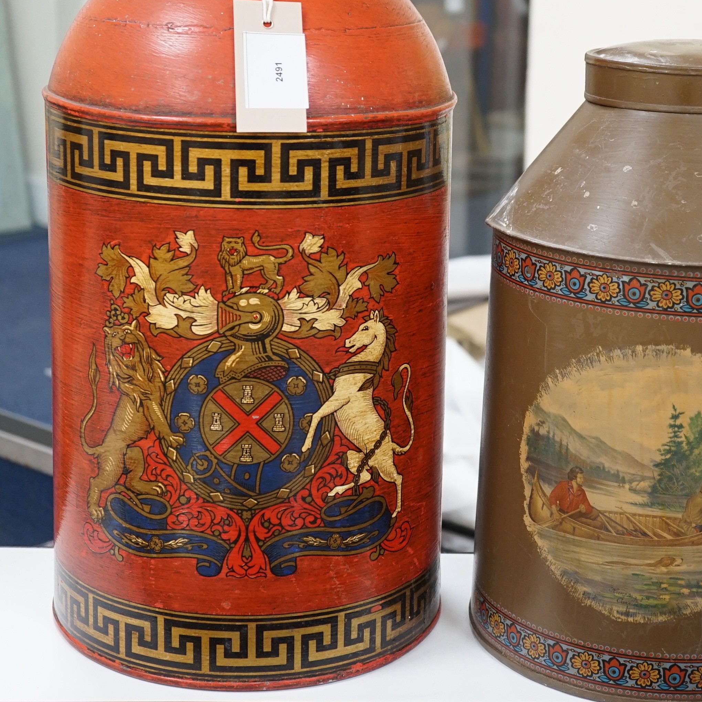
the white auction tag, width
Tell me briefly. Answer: Around 1.5in, I'd say.
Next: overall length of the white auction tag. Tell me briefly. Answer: Maybe 2.8in.
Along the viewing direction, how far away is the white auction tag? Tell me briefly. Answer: The depth is 39.3in.
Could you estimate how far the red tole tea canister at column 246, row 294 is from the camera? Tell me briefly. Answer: Depth: 40.1in.
